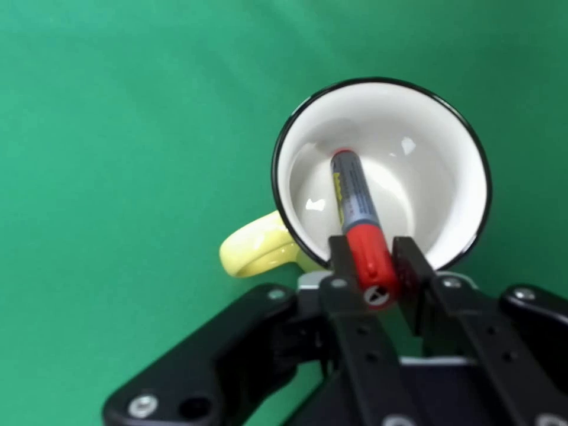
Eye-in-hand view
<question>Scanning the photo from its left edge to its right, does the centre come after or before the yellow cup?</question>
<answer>before</answer>
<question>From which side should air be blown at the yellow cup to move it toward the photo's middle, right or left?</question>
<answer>right</answer>
